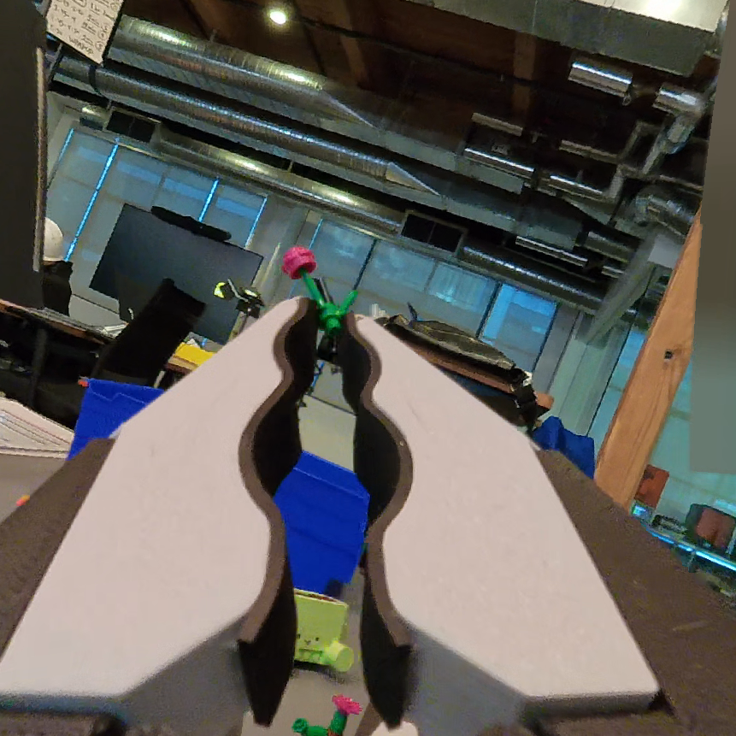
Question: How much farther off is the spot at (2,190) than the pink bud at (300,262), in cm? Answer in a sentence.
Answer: The spot at (2,190) is more remote from the camera than the pink bud at (300,262) by 42.3 centimetres.

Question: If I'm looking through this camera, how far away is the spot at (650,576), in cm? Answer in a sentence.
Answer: Seen from the camera, the spot at (650,576) lies at a depth of 7.7 centimetres.

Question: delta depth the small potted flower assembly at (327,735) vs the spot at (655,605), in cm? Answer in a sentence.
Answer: Relative to the spot at (655,605), the small potted flower assembly at (327,735) is further back by 25.8 centimetres.

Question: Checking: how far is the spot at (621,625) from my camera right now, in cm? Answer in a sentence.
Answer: The depth of the spot at (621,625) is 7.1 centimetres.

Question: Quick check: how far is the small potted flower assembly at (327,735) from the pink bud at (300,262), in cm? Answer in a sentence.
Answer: The segment joining the small potted flower assembly at (327,735) and the pink bud at (300,262) has a length of 26.8 centimetres.

